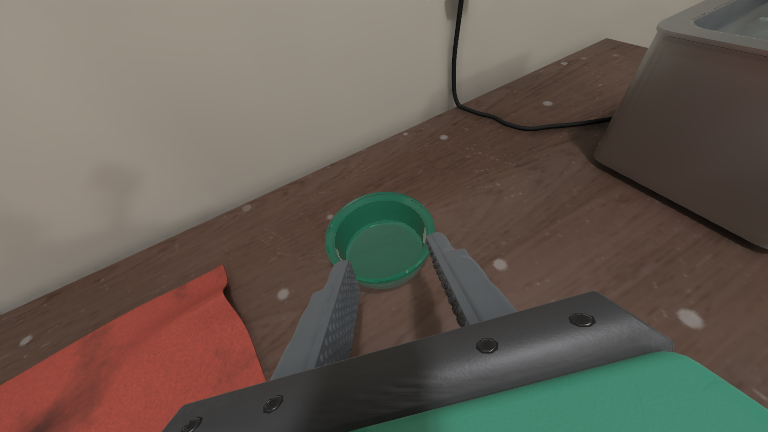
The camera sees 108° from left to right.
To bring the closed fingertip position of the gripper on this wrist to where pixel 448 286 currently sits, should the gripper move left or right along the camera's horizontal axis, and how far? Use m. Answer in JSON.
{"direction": "right", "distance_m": 0.021}

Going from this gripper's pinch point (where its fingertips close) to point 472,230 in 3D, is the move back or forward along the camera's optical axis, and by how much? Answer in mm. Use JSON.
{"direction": "forward", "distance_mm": 102}

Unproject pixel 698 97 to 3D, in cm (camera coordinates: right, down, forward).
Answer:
(24.2, -9.1, 21.8)

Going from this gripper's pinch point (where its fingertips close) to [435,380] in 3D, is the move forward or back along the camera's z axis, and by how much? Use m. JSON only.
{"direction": "back", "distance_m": 0.126}

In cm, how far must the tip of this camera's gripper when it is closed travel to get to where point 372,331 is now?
8.4

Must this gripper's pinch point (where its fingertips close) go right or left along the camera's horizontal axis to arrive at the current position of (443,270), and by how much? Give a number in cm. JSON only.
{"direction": "right", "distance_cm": 2.1}

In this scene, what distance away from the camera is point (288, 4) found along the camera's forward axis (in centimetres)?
27.1

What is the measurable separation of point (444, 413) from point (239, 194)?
1.252 ft

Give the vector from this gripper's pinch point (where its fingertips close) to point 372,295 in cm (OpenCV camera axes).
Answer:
(-1.6, 4.1, 7.2)

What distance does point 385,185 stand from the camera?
13.60 inches

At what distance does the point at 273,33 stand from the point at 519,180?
300 mm

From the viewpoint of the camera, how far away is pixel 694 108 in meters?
0.223

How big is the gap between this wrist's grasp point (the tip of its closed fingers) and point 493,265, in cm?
12.1

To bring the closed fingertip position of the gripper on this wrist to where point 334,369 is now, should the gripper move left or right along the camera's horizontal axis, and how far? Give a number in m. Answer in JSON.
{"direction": "left", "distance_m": 0.018}

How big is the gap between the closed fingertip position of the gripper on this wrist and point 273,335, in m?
0.138

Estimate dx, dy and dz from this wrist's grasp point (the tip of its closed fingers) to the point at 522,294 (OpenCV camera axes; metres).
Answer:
(0.111, 0.035, 0.054)

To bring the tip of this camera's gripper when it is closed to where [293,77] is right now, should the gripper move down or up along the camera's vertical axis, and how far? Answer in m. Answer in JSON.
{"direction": "up", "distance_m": 0.184}

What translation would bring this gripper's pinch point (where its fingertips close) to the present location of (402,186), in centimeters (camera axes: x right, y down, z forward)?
(1.7, -6.6, 15.7)

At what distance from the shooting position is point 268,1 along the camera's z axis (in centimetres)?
26.2

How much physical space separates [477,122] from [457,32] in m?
0.116
